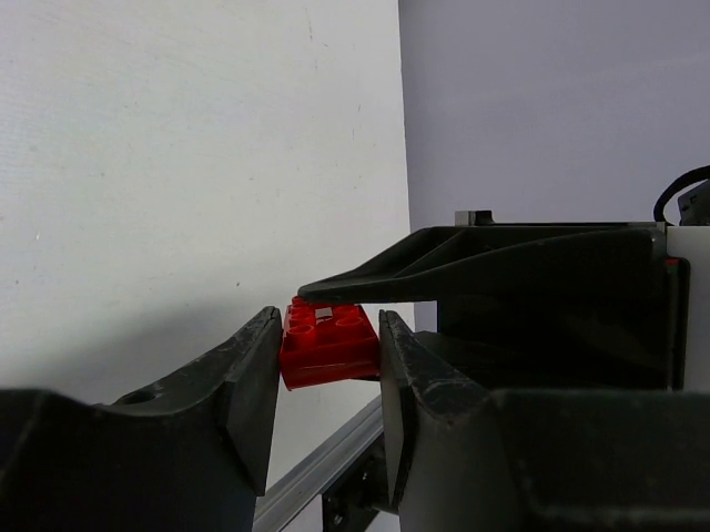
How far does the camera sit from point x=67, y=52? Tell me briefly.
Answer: 258 mm from the camera.
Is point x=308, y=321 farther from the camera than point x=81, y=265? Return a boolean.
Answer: false
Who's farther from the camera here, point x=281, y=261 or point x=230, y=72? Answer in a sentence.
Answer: Point x=281, y=261 is deeper.
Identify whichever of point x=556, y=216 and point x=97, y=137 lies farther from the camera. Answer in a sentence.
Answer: The farther one is point x=556, y=216.
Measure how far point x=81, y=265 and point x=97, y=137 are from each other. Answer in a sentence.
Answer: The distance is about 81 mm.
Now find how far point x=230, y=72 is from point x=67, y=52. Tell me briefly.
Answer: Close to 141 mm.
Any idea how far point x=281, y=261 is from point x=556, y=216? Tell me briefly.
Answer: Roughly 480 mm in a straight line.
